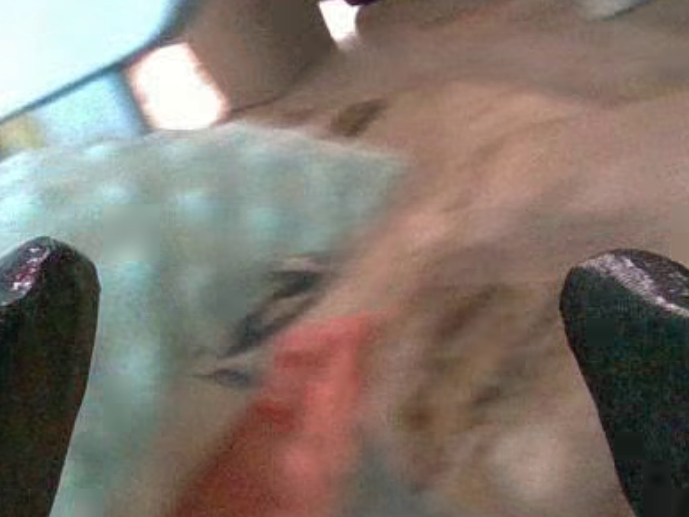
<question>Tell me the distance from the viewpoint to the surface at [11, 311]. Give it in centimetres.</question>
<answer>The camera sees the surface at [11, 311] at a depth of 7.2 centimetres.</answer>
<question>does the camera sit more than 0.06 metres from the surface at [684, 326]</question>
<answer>yes</answer>
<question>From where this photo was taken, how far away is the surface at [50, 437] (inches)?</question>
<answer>The estimated depth of the surface at [50, 437] from the camera is 3.2 inches.</answer>
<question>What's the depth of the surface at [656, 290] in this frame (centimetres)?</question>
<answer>The surface at [656, 290] has a depth from the camera of 8.6 centimetres.</answer>
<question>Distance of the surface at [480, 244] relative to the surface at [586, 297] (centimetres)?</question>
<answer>The surface at [586, 297] and the surface at [480, 244] sit about 82.9 centimetres from each other.</answer>
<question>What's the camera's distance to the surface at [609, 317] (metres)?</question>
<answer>The surface at [609, 317] is at a depth of 0.093 metres.</answer>
